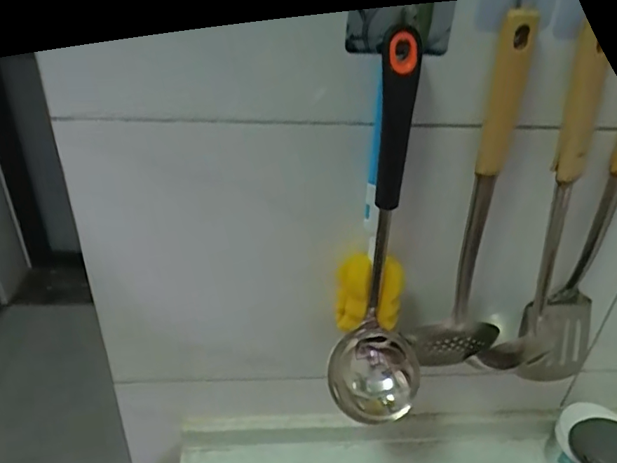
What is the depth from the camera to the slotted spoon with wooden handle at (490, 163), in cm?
44.9
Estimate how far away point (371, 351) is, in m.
0.391
